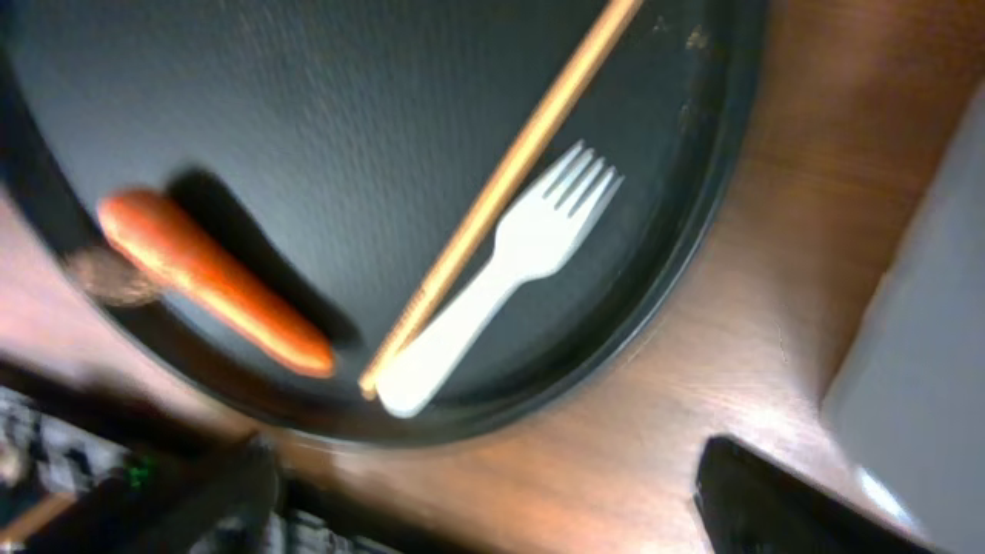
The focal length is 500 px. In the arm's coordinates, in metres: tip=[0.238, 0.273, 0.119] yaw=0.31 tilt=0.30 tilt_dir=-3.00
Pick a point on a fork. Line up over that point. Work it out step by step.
Fork: at (548, 220)
Spot straight below the gripper: (576, 253)
Error right in the image ≈ -0.012 m
Error up in the image ≈ 0.013 m
Image right, in the arm's axes = (cos(yaw), sin(yaw)) = (cos(0.31), sin(0.31)) = (0.952, 0.305)
Image up, in the arm's axes = (-sin(yaw), cos(yaw)) = (-0.305, 0.952)
Move = error right · image right + error up · image up = -0.012 · (0.952, 0.305) + 0.013 · (-0.305, 0.952) = (-0.015, 0.009) m
Target = tip + move = (0.238, 0.273) + (-0.015, 0.009) = (0.223, 0.282) m
Distance to move = √((-0.015)² + 0.009²) = 0.017 m
Lined up already (within 0.02 m)? 0.017 < 0.02, so yes
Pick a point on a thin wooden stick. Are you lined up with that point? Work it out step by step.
Thin wooden stick: at (596, 45)
Spot straight below the gripper: (576, 253)
Error right in the image ≈ 0.002 m
Error up in the image ≈ 0.078 m
Image right, in the arm's axes = (cos(yaw), sin(yaw)) = (cos(0.31), sin(0.31)) = (0.952, 0.305)
Image up, in the arm's axes = (-sin(yaw), cos(yaw)) = (-0.305, 0.952)
Move = error right · image right + error up · image up = 0.002 · (0.952, 0.305) + 0.078 · (-0.305, 0.952) = (-0.022, 0.075) m
Target = tip + move = (0.238, 0.273) + (-0.022, 0.075) = (0.216, 0.348) m
Distance to move = √((-0.022)² + 0.075²) = 0.078 m
Lined up (within 0.02 m)? 0.078 ≥ 0.02, so no
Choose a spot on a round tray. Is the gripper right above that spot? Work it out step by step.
Round tray: at (319, 117)
Spot straight below the gripper: (576, 253)
Error right in the image ≈ -0.115 m
Error up in the image ≈ 0.051 m
Image right, in the arm's axes = (cos(yaw), sin(yaw)) = (cos(0.31), sin(0.31)) = (0.952, 0.305)
Image up, in the arm's axes = (-sin(yaw), cos(yaw)) = (-0.305, 0.952)
Move = error right · image right + error up · image up = -0.115 · (0.952, 0.305) + 0.051 · (-0.305, 0.952) = (-0.125, 0.013) m
Target = tip + move = (0.238, 0.273) + (-0.125, 0.013) = (0.113, 0.286) m
Distance to move = √((-0.125)² + 0.013²) = 0.126 m
Lined up (within 0.02 m)? 0.126 ≥ 0.02, so no
